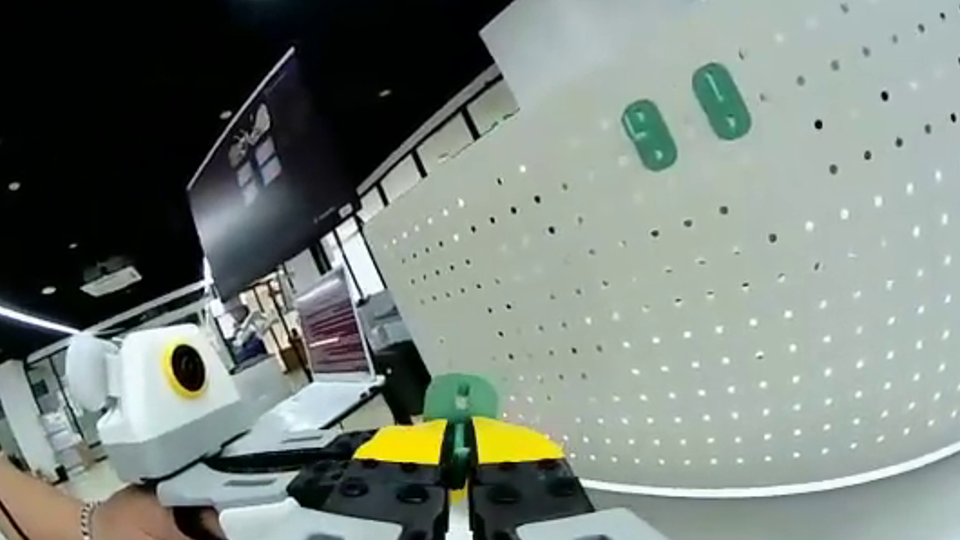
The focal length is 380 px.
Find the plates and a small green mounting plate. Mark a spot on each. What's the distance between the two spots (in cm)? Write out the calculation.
Plates: at (721, 102), depth ≈ 16.8 cm
Small green mounting plate: at (460, 399), depth ≈ 12.2 cm
Gap in the image plane ≈ 20.0 cm
Depth gap = 16.8 − 12.2 = 4.6 cm
Straight-line distance = √(gap in the image plane² + depth gap²) = √(20.0² + 4.6²) = 20.5 cm
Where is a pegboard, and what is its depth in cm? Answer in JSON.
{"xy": [758, 319], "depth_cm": 18.4}
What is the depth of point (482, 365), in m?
0.401
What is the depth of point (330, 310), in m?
0.824
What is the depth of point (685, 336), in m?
0.227
